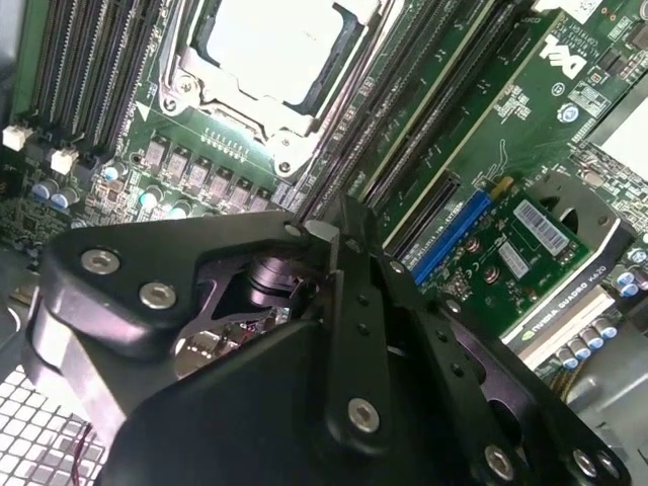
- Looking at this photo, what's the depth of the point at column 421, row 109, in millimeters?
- 168 millimeters
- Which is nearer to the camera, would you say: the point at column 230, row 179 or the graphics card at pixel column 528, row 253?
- The graphics card at pixel column 528, row 253
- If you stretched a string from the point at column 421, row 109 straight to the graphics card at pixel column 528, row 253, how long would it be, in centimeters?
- 7.2 centimeters
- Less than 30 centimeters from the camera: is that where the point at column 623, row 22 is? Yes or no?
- Yes
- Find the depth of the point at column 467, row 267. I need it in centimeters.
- 17.3 centimeters
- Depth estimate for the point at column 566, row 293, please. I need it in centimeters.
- 13.1 centimeters
